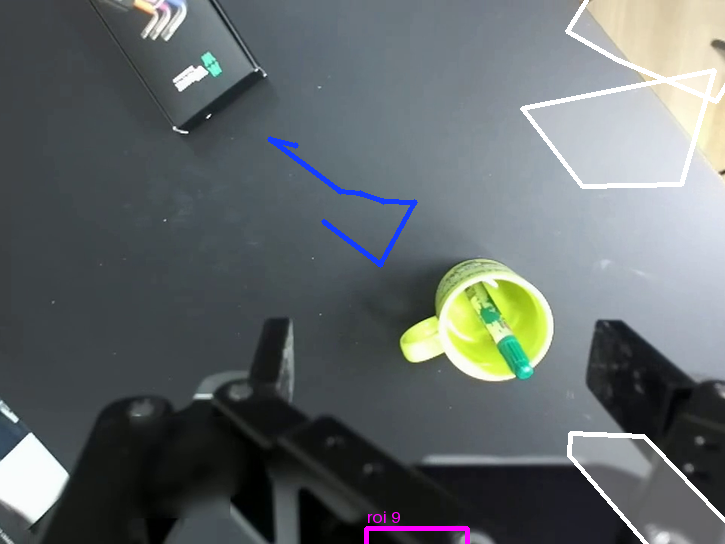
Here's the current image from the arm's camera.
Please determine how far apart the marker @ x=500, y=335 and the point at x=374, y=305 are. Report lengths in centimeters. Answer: 13.6
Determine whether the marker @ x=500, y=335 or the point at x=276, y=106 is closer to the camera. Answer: marker @ x=500, y=335
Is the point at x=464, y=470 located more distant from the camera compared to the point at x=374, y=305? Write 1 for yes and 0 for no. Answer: 0
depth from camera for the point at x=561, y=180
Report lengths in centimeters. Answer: 50.7
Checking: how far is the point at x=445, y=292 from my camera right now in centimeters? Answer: 46.0
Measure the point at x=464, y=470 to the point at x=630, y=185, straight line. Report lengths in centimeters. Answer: 47.8
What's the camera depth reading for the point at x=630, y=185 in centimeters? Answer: 50.4
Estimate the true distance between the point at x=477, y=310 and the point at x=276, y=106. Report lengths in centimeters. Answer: 26.2
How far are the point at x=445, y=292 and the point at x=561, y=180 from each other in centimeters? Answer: 15.6
